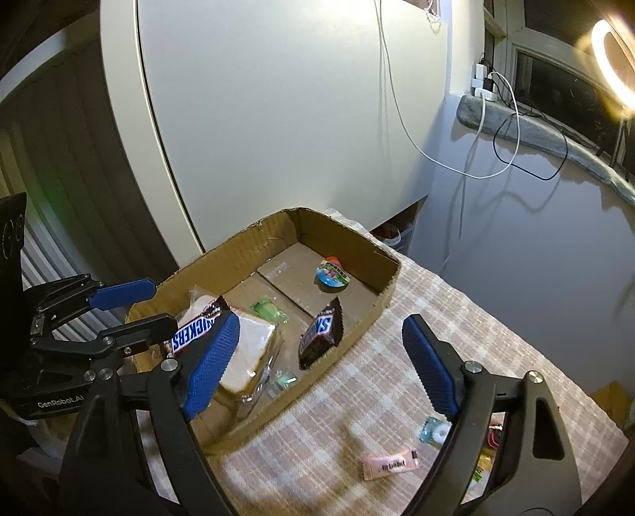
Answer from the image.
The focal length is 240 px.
The estimated depth of the cardboard box at pixel (369,318) from the camera is twenty-one centimetres.
The estimated depth of the spot at pixel (125,193) from the camera is twenty-nine centimetres.
The estimated depth of the spot at pixel (255,77) from the camera is twenty-three centimetres.
The estimated depth of the spot at pixel (140,98) from the camera is fifteen centimetres.
The estimated depth of the spot at pixel (174,291) from the camera is twenty-four centimetres.
The estimated depth of the spot at pixel (340,124) from the camera is thirty-five centimetres.
Seen from the camera, the spot at pixel (291,279) lies at a depth of thirty centimetres.
From the cardboard box at pixel (369,318) to the spot at pixel (340,124) it is twenty-nine centimetres.
